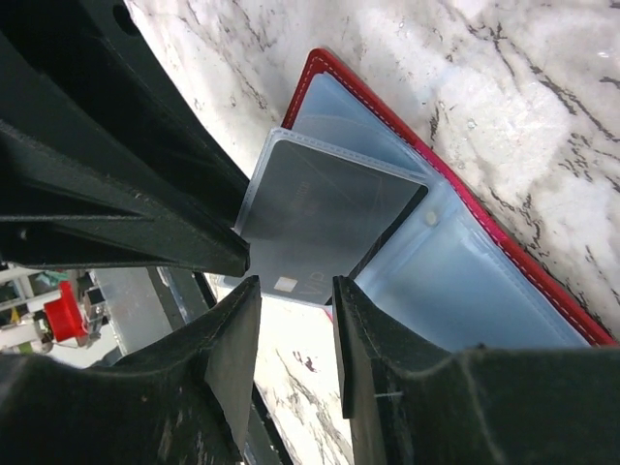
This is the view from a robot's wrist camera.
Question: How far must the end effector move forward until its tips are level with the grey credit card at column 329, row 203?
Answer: 1.2 cm

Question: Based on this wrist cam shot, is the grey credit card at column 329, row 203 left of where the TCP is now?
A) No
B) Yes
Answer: A

